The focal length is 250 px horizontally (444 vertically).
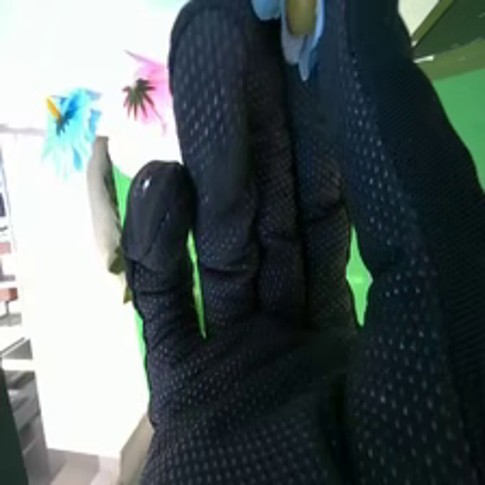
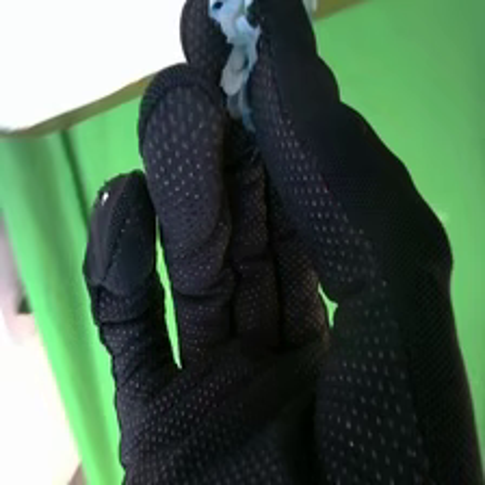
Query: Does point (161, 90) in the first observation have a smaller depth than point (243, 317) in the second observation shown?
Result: no
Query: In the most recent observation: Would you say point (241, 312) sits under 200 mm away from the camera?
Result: yes
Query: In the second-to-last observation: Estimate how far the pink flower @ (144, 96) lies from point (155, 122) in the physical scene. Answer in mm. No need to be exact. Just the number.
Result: 11
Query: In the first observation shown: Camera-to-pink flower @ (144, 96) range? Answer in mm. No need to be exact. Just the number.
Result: 153
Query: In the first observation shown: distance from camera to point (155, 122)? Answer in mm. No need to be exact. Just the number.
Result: 155
